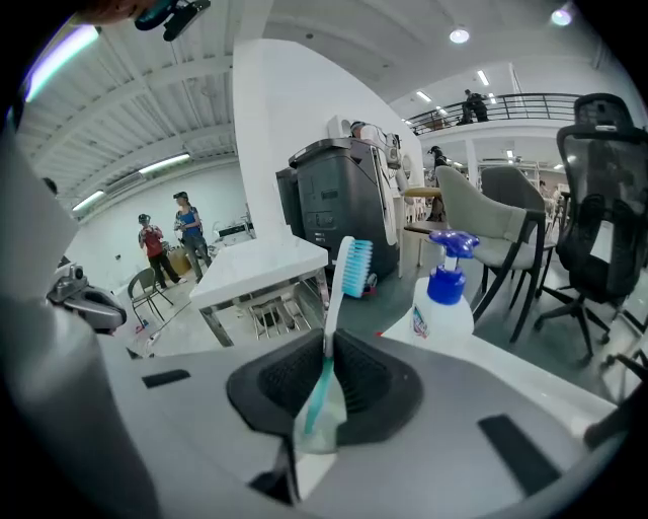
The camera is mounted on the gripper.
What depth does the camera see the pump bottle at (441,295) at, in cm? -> The depth is 10.6cm.
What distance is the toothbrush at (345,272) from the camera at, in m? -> I'd estimate 0.107m.
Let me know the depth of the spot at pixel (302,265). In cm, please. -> That's 51.8cm.
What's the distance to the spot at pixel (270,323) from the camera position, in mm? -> Its depth is about 1304mm.
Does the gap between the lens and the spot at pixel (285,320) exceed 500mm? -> Yes
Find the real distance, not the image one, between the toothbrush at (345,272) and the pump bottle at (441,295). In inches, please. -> It comes to 3.3in.
